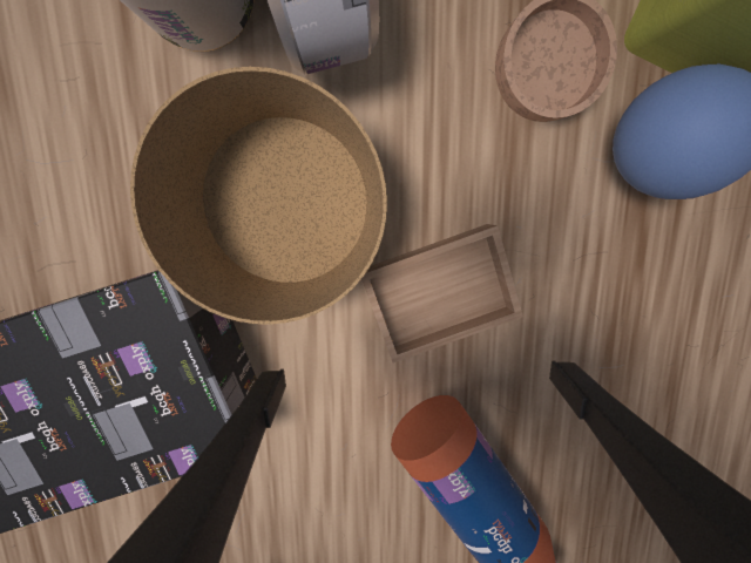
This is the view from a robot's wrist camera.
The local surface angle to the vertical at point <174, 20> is 0 deg.
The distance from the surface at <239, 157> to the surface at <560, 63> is 164 mm.
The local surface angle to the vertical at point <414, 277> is 90 deg.
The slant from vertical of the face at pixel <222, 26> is 0 deg.
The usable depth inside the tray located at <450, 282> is 12 mm.
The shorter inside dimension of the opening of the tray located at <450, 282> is 43 mm.
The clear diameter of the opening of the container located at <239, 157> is 90 mm.
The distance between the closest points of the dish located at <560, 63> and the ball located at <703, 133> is 13 mm.
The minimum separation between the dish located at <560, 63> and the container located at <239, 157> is 77 mm.
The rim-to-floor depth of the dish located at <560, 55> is 10 mm.
